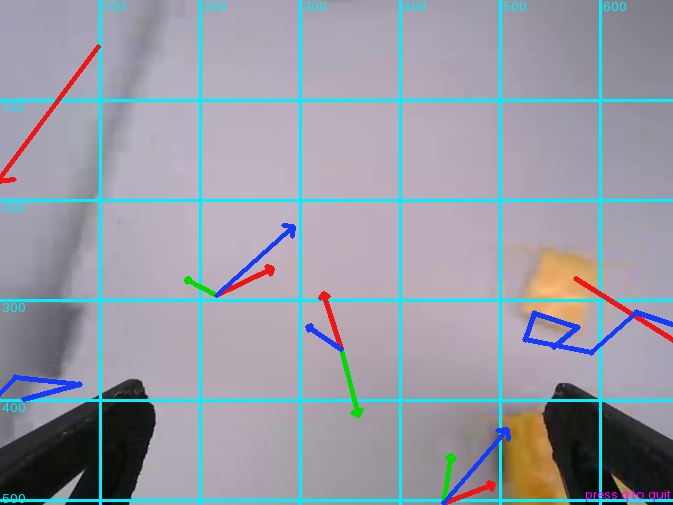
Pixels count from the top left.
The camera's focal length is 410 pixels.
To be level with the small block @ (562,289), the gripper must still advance 14.4 cm.
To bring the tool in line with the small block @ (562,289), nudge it right.
